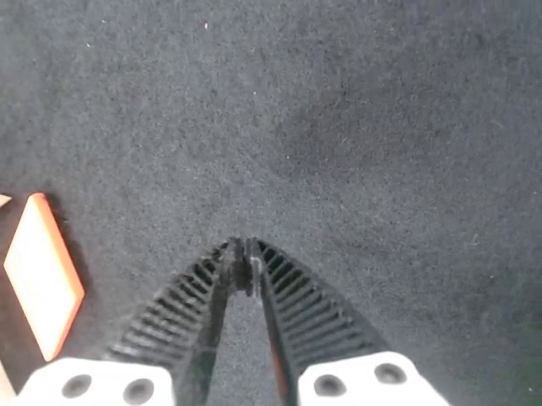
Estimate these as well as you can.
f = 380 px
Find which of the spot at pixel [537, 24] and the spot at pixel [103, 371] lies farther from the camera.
The spot at pixel [537, 24] sits farther back.
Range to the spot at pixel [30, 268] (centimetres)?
16.6 cm.
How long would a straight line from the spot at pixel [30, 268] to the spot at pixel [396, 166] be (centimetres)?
Straight line: 16.0 cm.
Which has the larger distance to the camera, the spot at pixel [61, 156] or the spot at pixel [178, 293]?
The spot at pixel [61, 156], I'd say.
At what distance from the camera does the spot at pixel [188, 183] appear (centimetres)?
I'd say 16.2 cm.
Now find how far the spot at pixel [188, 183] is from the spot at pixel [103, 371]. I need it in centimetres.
About 9.6 cm.
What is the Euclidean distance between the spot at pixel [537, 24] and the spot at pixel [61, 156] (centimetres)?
About 19.5 cm.
